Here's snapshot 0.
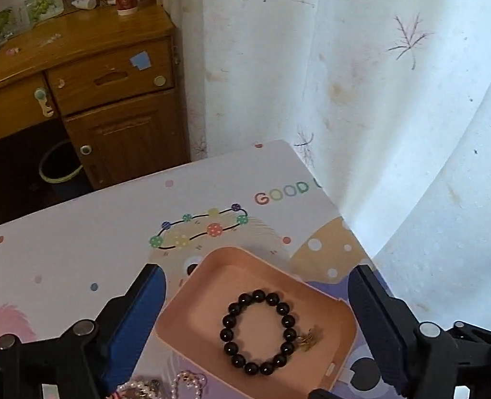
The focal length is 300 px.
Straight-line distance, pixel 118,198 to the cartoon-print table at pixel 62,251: 4 inches.
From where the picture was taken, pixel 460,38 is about 7 inches away.
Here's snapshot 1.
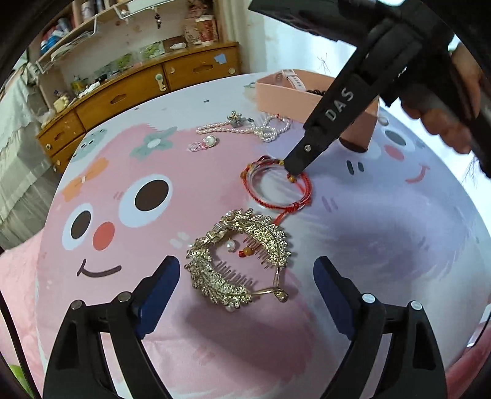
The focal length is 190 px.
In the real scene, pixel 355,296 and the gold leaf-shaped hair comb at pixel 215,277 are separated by 4 inches, point to point.
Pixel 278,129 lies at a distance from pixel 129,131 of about 11 inches.
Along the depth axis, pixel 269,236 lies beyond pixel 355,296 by 3 inches.
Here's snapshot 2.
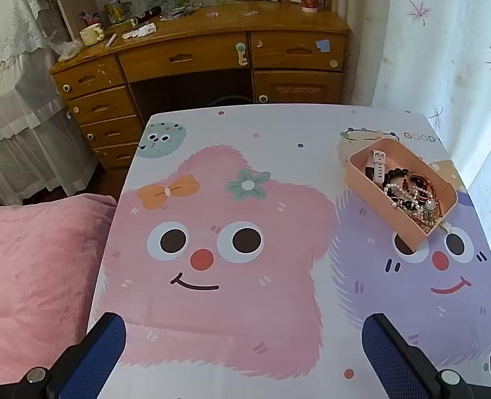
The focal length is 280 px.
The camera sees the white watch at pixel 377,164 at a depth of 16 inches.
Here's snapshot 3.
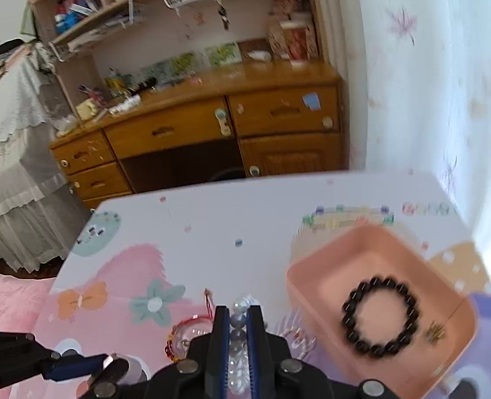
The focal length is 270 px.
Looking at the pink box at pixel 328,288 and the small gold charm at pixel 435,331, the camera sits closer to the small gold charm.
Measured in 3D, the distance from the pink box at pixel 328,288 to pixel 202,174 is 45 inches.
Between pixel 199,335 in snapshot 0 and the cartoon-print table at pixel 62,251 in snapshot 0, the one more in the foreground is pixel 199,335 in snapshot 0.
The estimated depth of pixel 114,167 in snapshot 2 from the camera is 54 inches.
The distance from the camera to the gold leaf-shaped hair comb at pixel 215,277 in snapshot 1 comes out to 5 inches.
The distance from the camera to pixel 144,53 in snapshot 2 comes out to 35 inches.
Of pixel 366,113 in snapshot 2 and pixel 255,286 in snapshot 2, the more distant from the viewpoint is pixel 366,113 in snapshot 2.
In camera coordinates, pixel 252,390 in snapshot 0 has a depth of 10 inches.
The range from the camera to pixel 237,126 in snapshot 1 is 9 inches.
